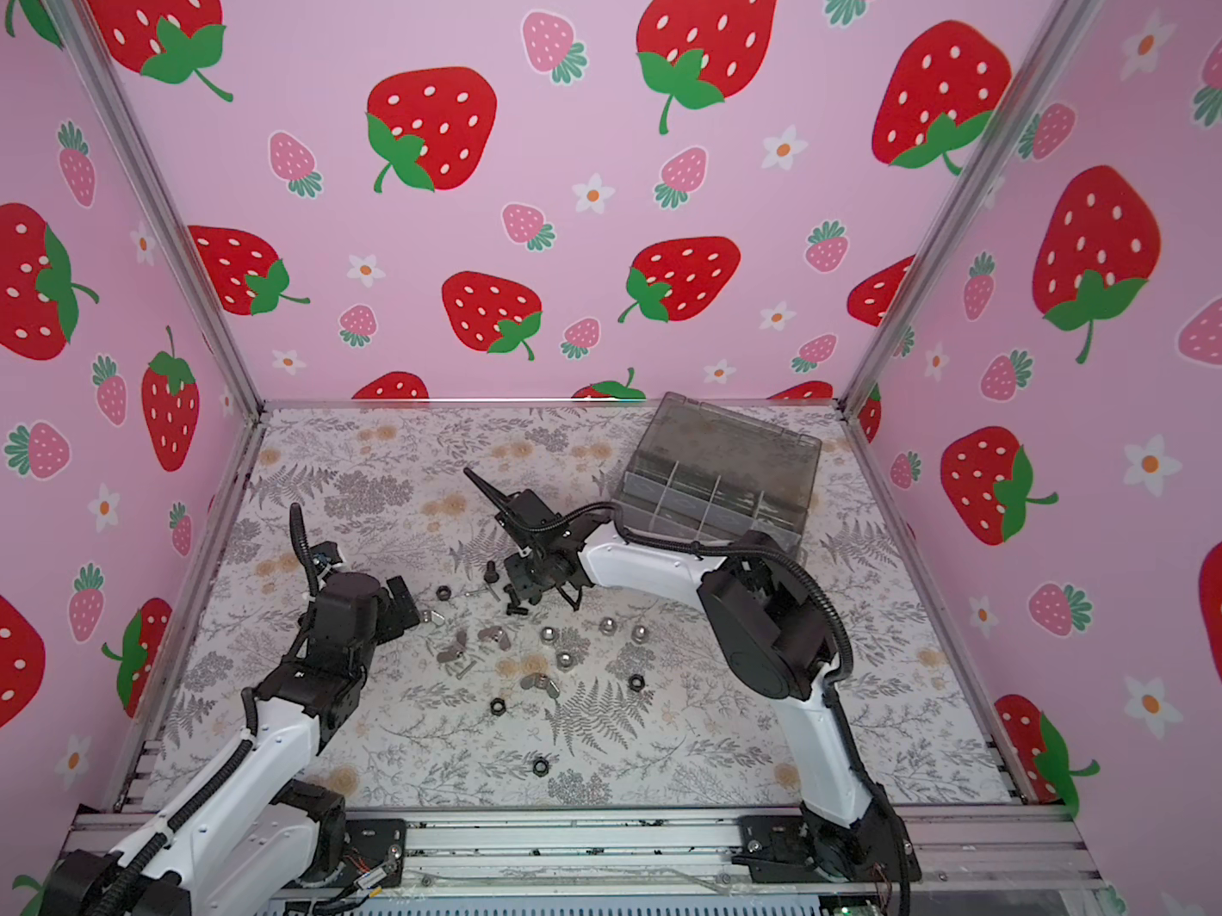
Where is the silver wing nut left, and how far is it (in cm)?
(452, 651), 90.6 cm
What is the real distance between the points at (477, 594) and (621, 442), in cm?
40.8
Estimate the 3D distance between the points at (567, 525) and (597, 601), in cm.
24.7
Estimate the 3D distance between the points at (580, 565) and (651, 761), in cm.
31.3
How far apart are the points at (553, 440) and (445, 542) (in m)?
0.294
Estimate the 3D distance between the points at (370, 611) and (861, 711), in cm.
68.3
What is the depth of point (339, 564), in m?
0.759
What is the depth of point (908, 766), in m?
0.819
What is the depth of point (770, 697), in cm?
56.4
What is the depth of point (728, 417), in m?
1.221
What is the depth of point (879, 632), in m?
0.942
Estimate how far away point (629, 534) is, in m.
0.671
